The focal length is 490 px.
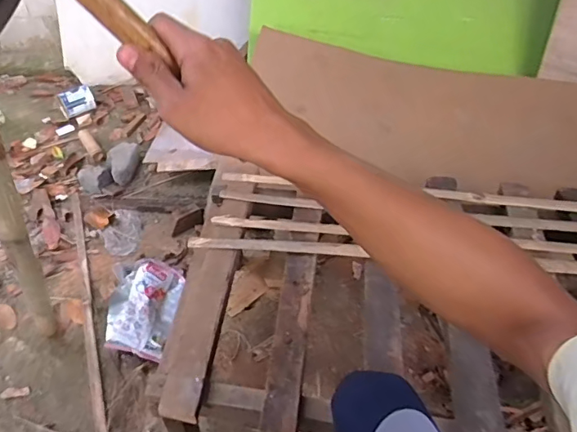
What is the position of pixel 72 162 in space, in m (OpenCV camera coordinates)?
(-0.813, -0.201, 1.704)

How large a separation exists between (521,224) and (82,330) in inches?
42.02

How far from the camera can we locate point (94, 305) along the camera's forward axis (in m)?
1.296

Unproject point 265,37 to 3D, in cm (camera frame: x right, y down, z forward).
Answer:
(-8.6, -58.5, 157.4)

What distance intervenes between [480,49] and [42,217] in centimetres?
156.3

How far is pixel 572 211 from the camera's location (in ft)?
3.683

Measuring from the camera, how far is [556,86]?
1.564 m

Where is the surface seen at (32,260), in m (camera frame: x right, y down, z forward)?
(-0.403, 0.071, 0.709)

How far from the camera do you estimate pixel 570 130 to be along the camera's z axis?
1.593 metres

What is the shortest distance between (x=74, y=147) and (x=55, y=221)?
380 mm

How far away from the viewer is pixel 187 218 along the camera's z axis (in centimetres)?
147.5

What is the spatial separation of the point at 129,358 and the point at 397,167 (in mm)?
1028

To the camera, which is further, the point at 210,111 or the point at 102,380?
the point at 102,380

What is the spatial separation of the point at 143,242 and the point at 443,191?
2.805 feet

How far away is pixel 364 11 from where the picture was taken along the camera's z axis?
179.1cm

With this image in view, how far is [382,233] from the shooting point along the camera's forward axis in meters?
0.366

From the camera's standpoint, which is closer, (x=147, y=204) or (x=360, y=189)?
(x=360, y=189)

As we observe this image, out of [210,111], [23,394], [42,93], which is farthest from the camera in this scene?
[42,93]

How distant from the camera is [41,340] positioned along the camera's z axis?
1.212 meters

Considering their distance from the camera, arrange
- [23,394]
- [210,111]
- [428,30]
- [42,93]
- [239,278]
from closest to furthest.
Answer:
[210,111] → [23,394] → [239,278] → [428,30] → [42,93]

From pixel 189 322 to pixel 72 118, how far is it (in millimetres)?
1373

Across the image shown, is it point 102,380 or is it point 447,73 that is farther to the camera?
point 447,73

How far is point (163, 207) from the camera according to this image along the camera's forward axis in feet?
5.140
